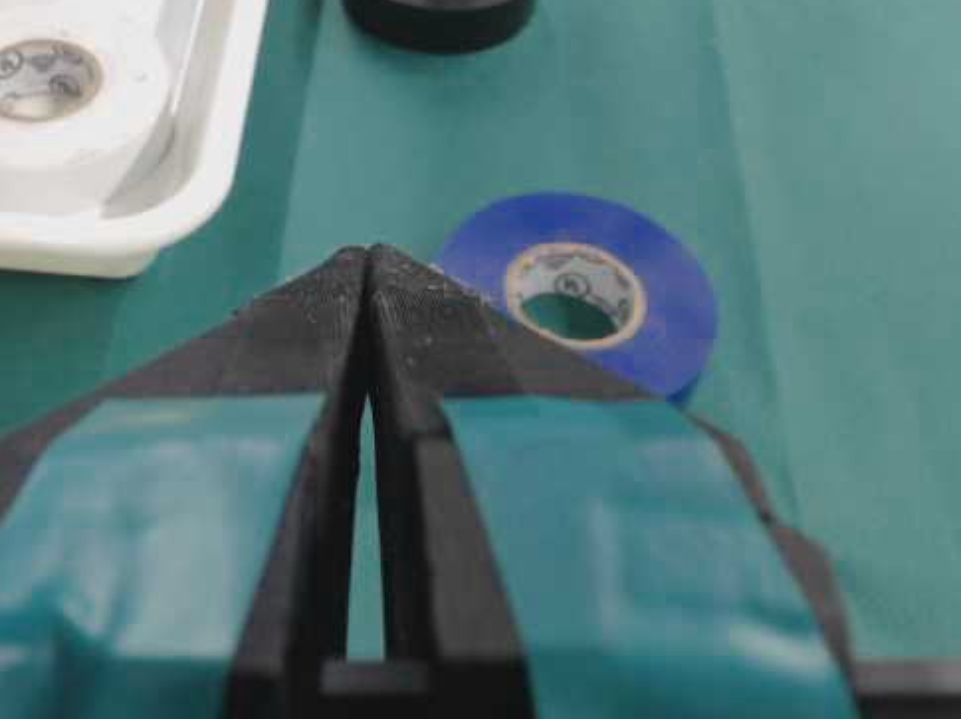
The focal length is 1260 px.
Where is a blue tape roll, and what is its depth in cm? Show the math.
Pixel: (478, 254)
Edges: (480, 210), (714, 340)
Size in pixels = √((714 − 480)² + (340 − 210)²) = 268 px
True size ≈ 6.4 cm
Distance from the camera = focal length × true size / size in pixels = 1260 × 6.4 / 268 = 30.1 cm
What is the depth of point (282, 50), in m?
0.37
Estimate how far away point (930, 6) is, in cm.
40.1
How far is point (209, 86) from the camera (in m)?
0.33
